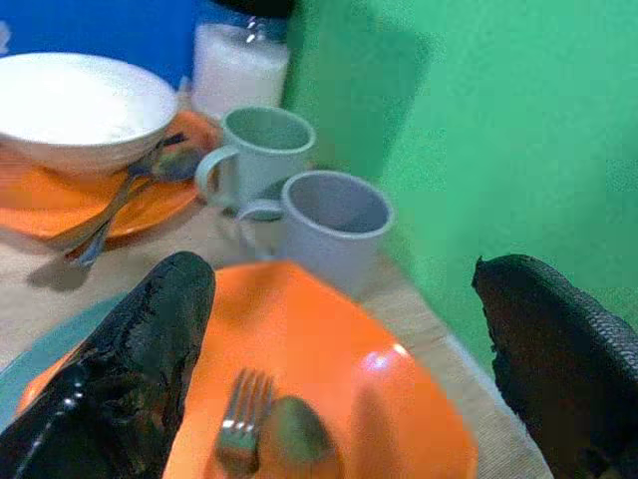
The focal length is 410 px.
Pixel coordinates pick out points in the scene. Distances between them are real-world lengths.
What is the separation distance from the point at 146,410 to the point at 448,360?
289mm

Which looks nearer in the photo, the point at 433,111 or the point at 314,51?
the point at 433,111

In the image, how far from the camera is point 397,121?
35.1 cm

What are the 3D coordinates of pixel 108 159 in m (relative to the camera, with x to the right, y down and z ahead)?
(-0.164, -0.059, 0.312)

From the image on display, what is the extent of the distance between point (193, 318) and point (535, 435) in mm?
72

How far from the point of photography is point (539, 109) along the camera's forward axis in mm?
254

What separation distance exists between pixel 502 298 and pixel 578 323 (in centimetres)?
2.1

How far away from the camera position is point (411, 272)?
1.172ft

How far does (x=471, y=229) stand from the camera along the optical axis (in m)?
0.304

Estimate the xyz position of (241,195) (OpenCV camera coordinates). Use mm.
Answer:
(-65, -34, 342)

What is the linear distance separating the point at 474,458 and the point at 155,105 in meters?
0.371

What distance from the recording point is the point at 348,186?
12.55 inches

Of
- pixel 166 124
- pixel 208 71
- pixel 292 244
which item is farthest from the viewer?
pixel 208 71

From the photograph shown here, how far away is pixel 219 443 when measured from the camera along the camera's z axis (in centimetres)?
21.5

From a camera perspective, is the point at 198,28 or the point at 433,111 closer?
the point at 433,111

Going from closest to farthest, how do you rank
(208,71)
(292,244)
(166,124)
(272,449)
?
(272,449) < (292,244) < (166,124) < (208,71)

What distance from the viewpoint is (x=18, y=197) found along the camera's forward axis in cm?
30.3

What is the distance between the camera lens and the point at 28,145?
27.7cm

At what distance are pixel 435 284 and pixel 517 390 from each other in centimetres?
25.9

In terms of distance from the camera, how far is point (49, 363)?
21.8cm

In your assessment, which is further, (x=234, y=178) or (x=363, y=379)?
(x=234, y=178)

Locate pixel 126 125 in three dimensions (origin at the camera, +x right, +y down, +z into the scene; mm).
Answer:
(-189, -108, 395)

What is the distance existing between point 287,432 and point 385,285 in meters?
0.169
